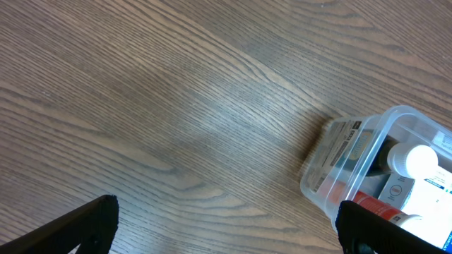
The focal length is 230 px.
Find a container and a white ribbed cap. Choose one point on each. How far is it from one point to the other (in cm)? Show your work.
Container: at (336, 166), depth ≈ 23.1 cm
White ribbed cap: at (412, 158), depth ≈ 18.7 cm
Offset in the image plane ≈ 4.4 cm
Depth offset = 23.1 - 18.7 = 4.4 cm
Straight-line distance = √(offset in the image plane² + depth offset²) = √(4.4² + 4.4²) = 6.2 cm
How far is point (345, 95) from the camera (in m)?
0.300
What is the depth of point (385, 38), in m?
0.305
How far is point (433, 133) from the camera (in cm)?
21.5
